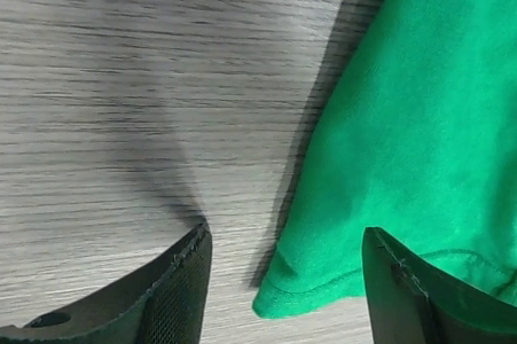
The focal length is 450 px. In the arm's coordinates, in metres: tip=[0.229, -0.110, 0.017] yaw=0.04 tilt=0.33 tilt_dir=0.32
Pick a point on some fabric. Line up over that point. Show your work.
Fabric: pixel (491, 129)
Spot straight below the gripper: (290, 229)
Gap right in the image ≈ 0.069 m
Gap up in the image ≈ 0.025 m
Image right, in the arm's axes = (cos(yaw), sin(yaw)) = (cos(0.04), sin(0.04)) = (0.999, 0.040)
Image up, in the arm's axes = (-sin(yaw), cos(yaw)) = (-0.040, 0.999)
Move = gap right · image right + gap up · image up = 0.069 · (0.999, 0.040) + 0.025 · (-0.040, 0.999) = (0.068, 0.028) m
New position = tip + move = (0.229, -0.110) + (0.068, 0.028) = (0.297, -0.082) m
Distance to move = √(0.068² + 0.028²) = 0.074 m
Lined up already (within 0.02 m)? 0.074 ≥ 0.02, so no
